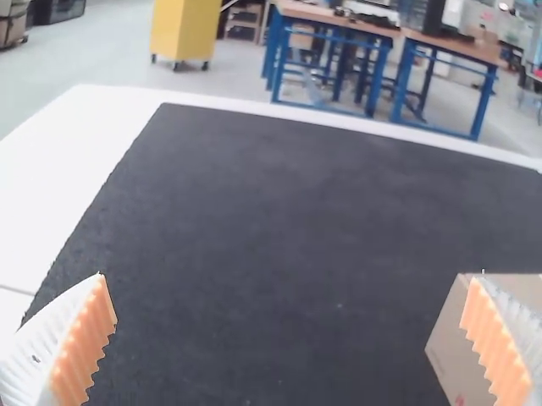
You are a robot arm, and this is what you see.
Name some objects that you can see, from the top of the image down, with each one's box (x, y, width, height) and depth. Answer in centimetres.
- yellow cabinet: [150, 0, 71, 70]; 428.2 cm
- black crate: [230, 11, 29, 12]; 605.2 cm
- black crate: [226, 25, 32, 16]; 619.3 cm
- cardboard box: [466, 26, 33, 19]; 335.6 cm
- black mat: [29, 105, 513, 301]; 48.1 cm
- cardboard box: [425, 274, 117, 132]; 34.8 cm

